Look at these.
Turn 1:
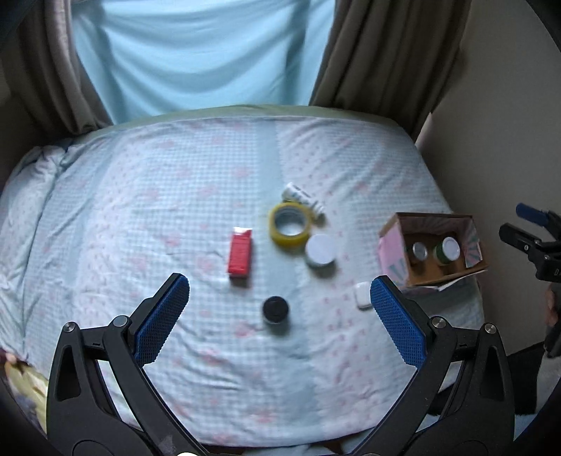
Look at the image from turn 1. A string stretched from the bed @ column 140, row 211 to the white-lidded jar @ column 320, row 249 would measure 19.0 inches.
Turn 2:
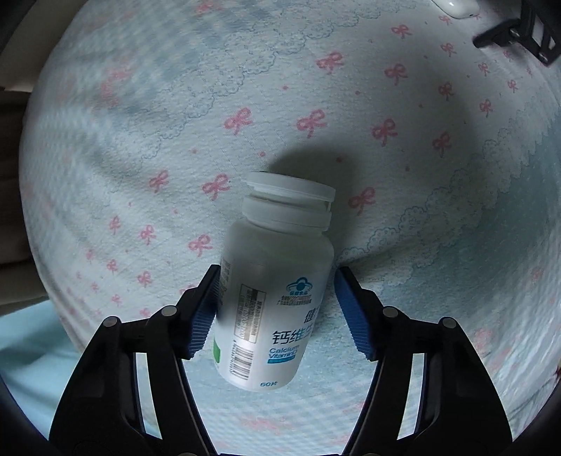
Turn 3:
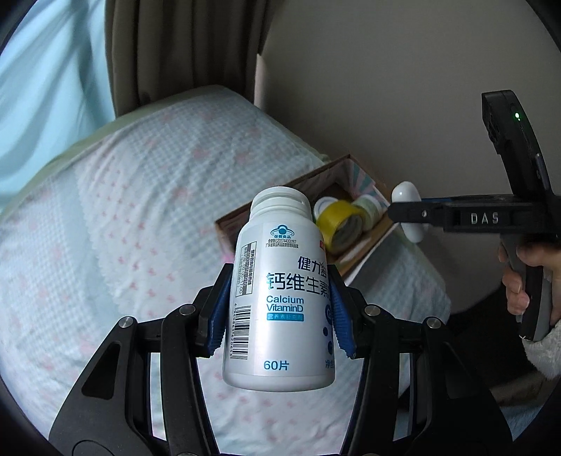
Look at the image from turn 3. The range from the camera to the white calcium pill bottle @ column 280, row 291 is 3.3 inches.
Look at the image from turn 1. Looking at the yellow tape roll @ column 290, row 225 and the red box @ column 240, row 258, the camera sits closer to the red box.
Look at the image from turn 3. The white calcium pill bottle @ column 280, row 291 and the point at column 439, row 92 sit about 23.4 inches from each other.
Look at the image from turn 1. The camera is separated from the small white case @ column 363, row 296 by 17.3 inches.
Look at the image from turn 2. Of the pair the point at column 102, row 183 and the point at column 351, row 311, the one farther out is the point at column 102, row 183.
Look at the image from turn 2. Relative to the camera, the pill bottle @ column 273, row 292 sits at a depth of 3.0 inches.
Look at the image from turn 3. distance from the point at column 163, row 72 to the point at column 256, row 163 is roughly 20.4 inches
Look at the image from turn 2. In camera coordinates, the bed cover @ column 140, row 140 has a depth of 4.4 inches.
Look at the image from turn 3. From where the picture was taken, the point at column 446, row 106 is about 14.6 inches away.
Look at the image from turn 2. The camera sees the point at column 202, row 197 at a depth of 4.4 inches.
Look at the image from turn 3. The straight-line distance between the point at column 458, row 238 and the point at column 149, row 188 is 34.4 inches.
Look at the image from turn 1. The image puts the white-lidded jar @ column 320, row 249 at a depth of 18.3 inches.
